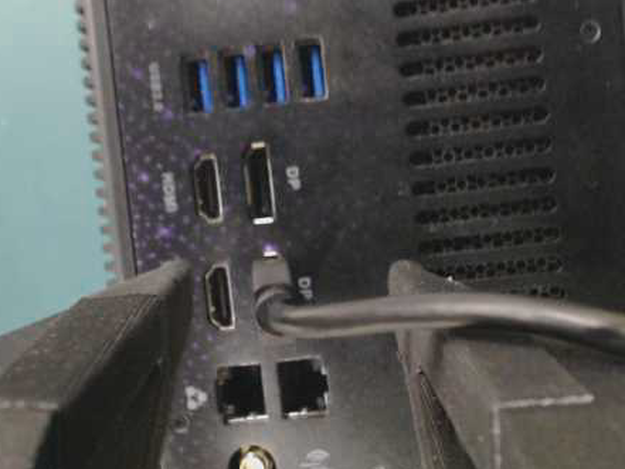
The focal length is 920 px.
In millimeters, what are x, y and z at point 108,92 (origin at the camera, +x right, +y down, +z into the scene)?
(-43, -30, 194)

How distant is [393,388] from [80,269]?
20.8cm

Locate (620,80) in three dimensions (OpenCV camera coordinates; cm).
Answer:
(6.1, -3.1, 18.4)

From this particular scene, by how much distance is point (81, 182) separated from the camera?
0.37 meters

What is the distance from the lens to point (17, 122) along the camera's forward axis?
0.37m

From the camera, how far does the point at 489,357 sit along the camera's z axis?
0.10m

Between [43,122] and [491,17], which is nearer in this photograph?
[491,17]

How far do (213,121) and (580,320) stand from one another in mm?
108

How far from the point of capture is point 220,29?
0.19 metres

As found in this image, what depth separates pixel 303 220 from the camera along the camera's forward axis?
0.630 feet

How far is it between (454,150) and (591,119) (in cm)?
2.8

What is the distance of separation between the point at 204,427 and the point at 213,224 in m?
0.04

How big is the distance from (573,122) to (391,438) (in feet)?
0.25

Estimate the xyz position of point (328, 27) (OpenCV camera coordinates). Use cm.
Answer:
(0.3, -4.2, 19.0)

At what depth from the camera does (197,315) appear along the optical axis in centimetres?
19.7

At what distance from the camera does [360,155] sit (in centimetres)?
19.0

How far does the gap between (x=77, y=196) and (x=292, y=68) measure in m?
0.20

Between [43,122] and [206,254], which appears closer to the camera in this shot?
[206,254]

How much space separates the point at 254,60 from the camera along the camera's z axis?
7.56 inches

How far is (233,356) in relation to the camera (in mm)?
196
